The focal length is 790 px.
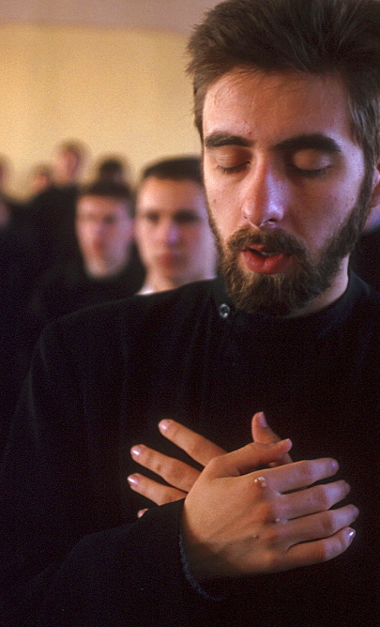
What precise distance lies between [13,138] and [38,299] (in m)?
4.78

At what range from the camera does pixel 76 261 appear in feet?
10.7

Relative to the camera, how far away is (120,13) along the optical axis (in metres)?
7.19

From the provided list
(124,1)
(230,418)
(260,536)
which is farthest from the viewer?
(124,1)

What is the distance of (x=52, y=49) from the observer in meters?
7.18

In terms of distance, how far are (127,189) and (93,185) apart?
0.46 feet

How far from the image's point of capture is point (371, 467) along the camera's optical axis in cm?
99

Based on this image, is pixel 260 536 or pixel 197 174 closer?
pixel 260 536

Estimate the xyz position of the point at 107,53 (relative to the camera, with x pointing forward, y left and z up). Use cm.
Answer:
(729, 75, 236)

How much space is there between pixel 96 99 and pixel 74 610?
6.97 m

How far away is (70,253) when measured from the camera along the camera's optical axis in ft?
14.3

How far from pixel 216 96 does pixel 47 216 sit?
16.0 feet

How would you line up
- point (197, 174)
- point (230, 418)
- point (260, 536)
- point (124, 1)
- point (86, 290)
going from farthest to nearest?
point (124, 1)
point (86, 290)
point (197, 174)
point (230, 418)
point (260, 536)

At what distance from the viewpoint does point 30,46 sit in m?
7.16

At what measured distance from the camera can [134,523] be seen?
87 cm

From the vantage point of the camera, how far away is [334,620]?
0.90 meters

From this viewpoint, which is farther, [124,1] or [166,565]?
[124,1]

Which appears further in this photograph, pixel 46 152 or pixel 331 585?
pixel 46 152

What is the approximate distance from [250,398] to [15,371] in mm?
1580

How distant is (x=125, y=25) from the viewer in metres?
7.23

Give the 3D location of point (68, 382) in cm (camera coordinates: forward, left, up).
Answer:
(101, 16, -9)

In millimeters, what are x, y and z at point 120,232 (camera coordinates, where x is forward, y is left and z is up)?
(3113, 274, 318)

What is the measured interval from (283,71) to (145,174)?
5.67 ft
